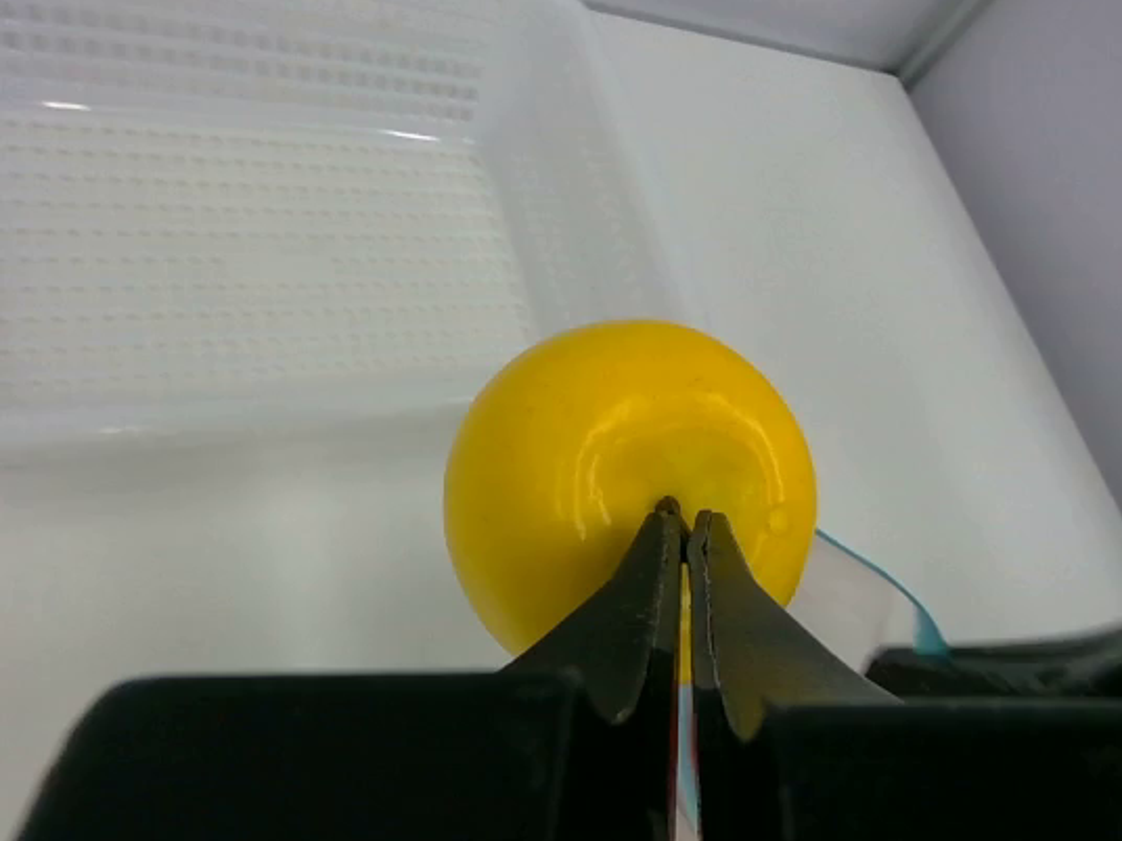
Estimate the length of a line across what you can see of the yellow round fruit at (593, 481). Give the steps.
Real size ≈ 7.3 cm
Endpoints: (444, 509), (805, 443)
Apparent size = √((805 - 444)² + (509 - 443)²) = 367 px
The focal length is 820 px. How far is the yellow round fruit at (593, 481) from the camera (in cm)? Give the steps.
Depth = focal length · real size / apparent size = 820 · 7.3 / 367 = 16.3 cm
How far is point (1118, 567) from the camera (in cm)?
64.0
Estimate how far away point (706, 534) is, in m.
0.130
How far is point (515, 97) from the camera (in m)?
0.495
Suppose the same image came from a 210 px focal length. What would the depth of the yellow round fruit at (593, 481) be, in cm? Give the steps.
Depth = focal length · real size / apparent size = 210 · 7.3 / 367 = 4.2 cm
